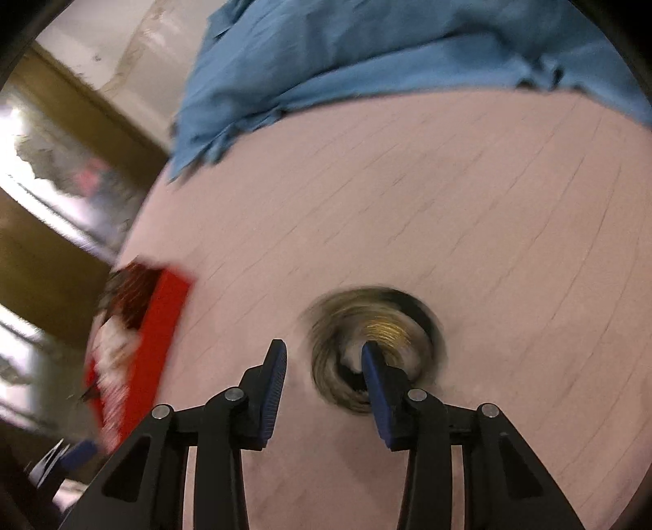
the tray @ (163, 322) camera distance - 22 centimetres
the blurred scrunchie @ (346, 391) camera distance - 12 centimetres
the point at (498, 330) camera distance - 10 centimetres
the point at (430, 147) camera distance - 17 centimetres
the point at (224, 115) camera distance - 38 centimetres
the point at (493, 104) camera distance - 15 centimetres
